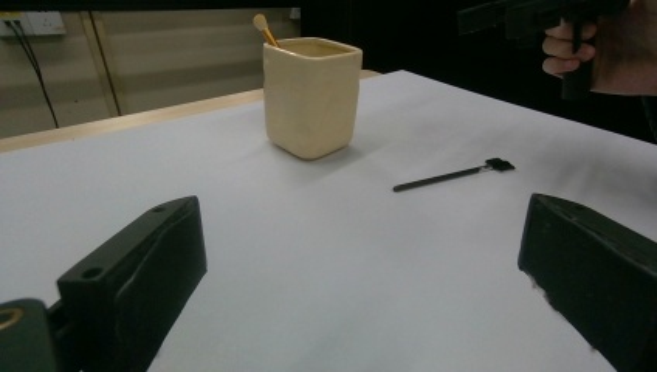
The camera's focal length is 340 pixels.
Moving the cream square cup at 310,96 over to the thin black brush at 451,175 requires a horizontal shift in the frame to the right.
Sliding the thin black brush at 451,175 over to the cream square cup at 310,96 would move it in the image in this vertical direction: up.
